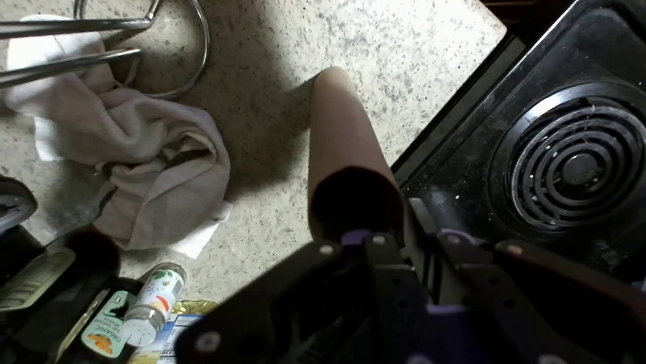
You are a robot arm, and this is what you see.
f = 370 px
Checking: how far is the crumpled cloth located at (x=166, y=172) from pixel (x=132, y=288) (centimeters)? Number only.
20.0
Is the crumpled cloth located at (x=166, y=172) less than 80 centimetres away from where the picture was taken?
yes
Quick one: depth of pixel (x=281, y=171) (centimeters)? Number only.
44.9
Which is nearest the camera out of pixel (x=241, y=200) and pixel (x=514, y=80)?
pixel (x=514, y=80)
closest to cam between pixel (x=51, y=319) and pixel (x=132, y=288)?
pixel (x=51, y=319)
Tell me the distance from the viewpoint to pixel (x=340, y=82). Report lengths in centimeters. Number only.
33.2
